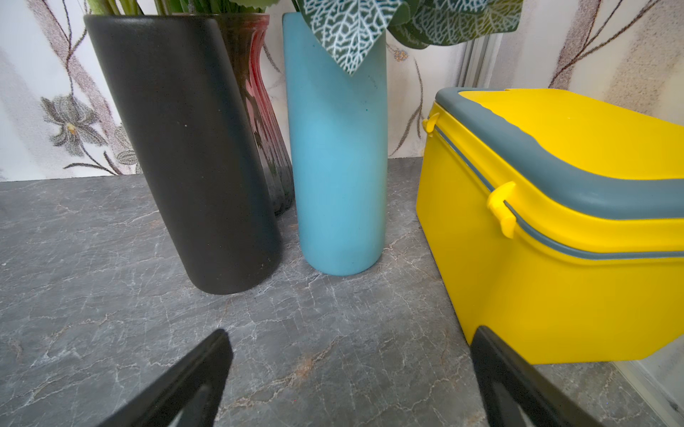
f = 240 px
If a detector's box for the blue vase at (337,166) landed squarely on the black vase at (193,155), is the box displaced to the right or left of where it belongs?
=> Left
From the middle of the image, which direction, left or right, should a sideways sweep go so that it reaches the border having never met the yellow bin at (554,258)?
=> Left
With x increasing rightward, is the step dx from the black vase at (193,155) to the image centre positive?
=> Yes
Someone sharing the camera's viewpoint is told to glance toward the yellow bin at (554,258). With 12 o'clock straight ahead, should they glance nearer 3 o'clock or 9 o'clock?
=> 3 o'clock
